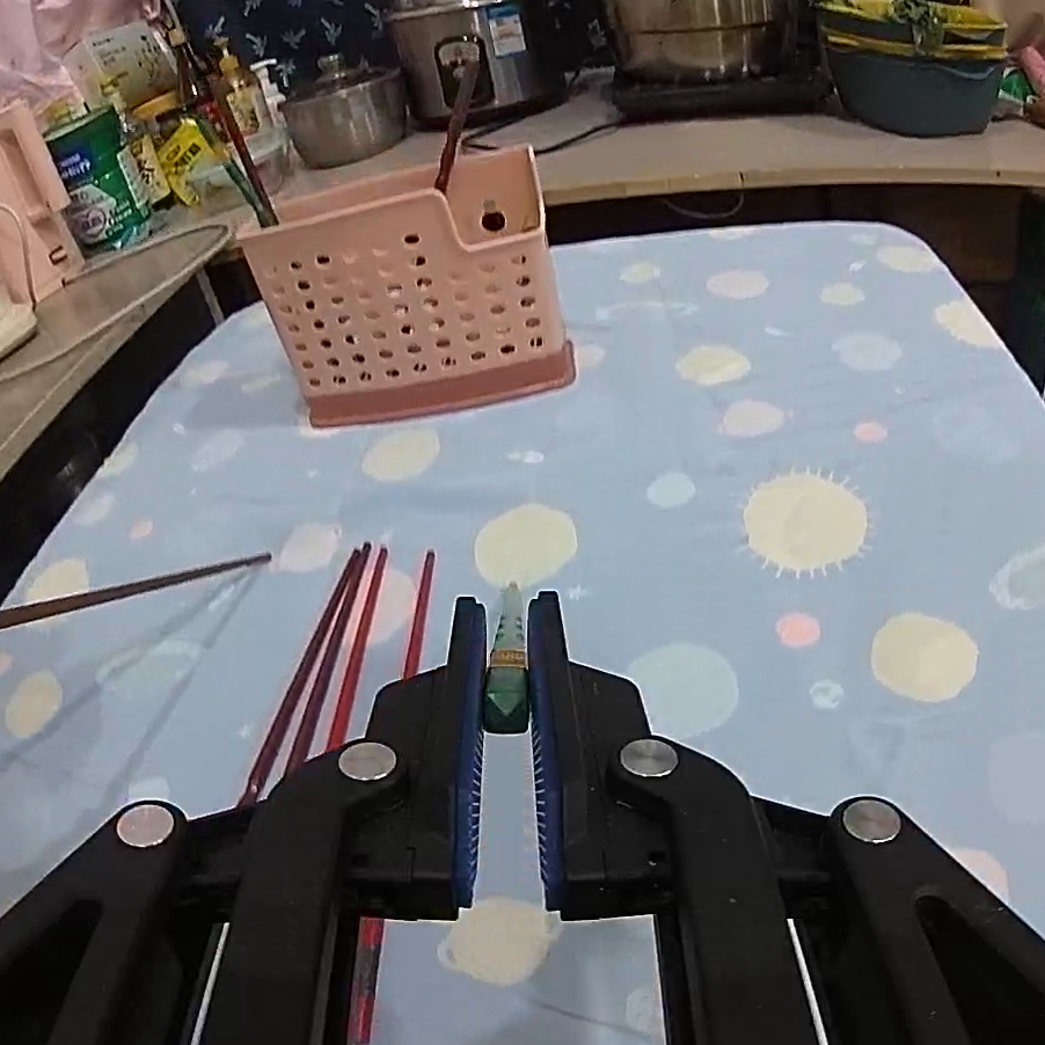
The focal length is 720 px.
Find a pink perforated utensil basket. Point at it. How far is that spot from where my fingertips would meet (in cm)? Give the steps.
Where the fingertips would meet: at (516, 642), depth ≈ 12.9 cm
Pink perforated utensil basket: at (411, 300), depth ≈ 42.5 cm
Forward = object depth - fingertip depth = 42.5 - 12.9 = 29.6 cm
Right of the fingertips ≈ -6.0 cm
Down from the fingertips ≈ -12.3 cm
Total distance = √(forward² + right² + down²) = √(29.6² + (-6.0)² + (-12.3)²) = 32.6 cm
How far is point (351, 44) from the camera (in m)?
1.175
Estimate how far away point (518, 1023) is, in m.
0.180
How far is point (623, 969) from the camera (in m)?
0.190
